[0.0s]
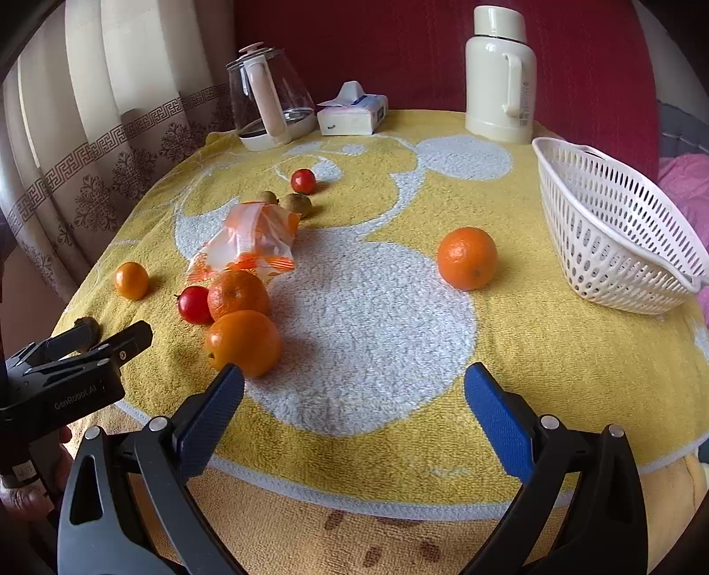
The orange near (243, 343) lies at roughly 0.122 m from the camera.
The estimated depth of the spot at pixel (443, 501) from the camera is 0.087 m.
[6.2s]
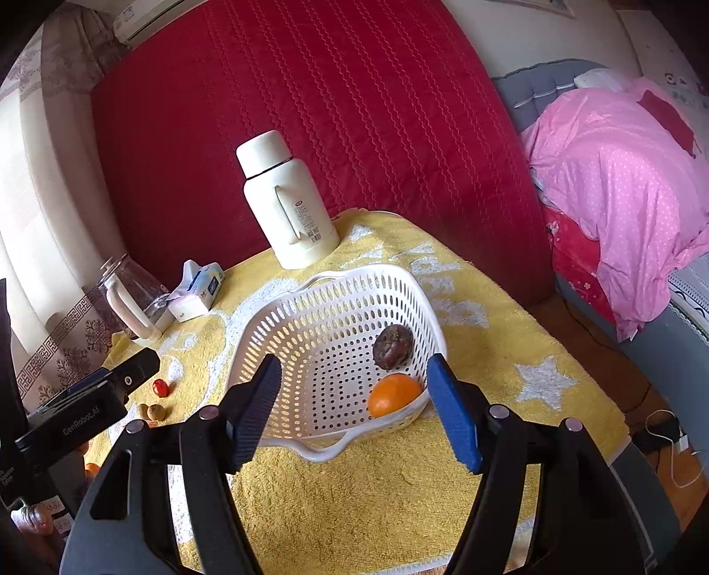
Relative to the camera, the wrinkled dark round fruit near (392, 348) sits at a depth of 0.222 m.
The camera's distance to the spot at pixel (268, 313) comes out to 0.269 m.
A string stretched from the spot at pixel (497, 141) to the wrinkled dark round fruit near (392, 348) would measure 1.048 m.
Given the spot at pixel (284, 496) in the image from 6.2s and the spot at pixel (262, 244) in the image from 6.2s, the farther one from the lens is the spot at pixel (262, 244) in the image from 6.2s.
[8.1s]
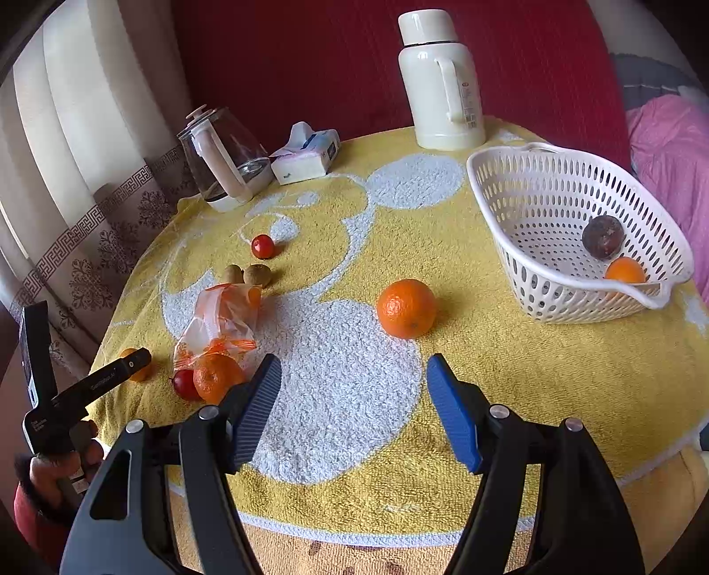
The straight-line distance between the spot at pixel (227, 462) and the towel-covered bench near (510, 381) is 0.152 m.
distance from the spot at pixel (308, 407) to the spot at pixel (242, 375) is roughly 0.059 m
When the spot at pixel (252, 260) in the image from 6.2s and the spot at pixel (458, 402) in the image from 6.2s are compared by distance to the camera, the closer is the spot at pixel (458, 402) in the image from 6.2s.
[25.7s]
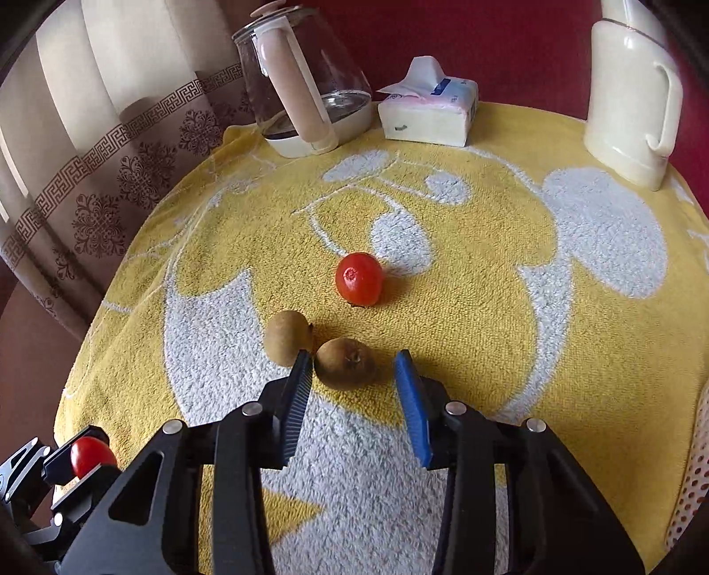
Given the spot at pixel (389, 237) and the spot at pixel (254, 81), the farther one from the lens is the spot at pixel (254, 81).
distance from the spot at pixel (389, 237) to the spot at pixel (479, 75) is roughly 0.705 m
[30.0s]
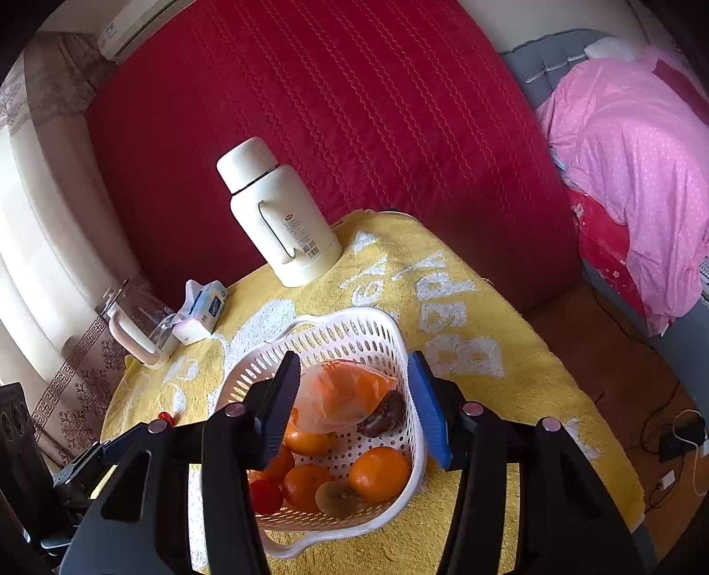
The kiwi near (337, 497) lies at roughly 0.132 m from the camera.
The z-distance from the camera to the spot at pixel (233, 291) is 0.553 m.
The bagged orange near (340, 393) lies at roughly 0.167 m from the camera.
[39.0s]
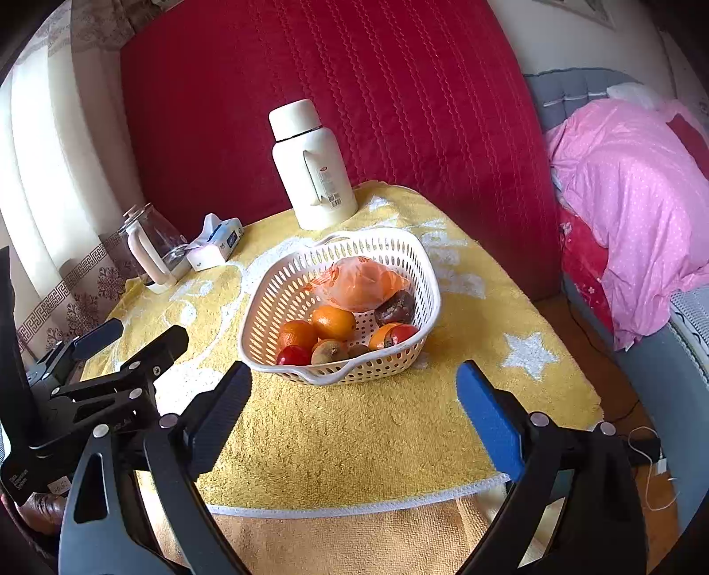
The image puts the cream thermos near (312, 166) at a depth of 0.431 m.
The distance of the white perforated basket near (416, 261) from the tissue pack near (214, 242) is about 0.429 m.
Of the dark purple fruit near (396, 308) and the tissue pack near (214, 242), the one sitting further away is the tissue pack.
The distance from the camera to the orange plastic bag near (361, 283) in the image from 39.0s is 0.234 m.
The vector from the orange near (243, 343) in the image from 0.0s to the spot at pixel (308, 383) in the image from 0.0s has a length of 0.041 m.
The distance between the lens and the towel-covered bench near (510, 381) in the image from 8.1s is 0.138 m.
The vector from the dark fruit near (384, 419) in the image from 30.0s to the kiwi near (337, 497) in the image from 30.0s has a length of 0.066 m.
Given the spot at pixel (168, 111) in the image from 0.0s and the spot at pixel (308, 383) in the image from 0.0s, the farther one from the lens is the spot at pixel (168, 111) in the image from 0.0s.
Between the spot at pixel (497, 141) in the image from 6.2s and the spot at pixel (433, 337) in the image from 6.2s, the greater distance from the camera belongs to the spot at pixel (497, 141) in the image from 6.2s.
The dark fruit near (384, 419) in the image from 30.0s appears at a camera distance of 0.175 m.
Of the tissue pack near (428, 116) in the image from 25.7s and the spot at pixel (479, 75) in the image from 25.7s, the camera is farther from the spot at pixel (479, 75) in the image from 25.7s.
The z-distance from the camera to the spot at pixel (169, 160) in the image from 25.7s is 0.523 m.
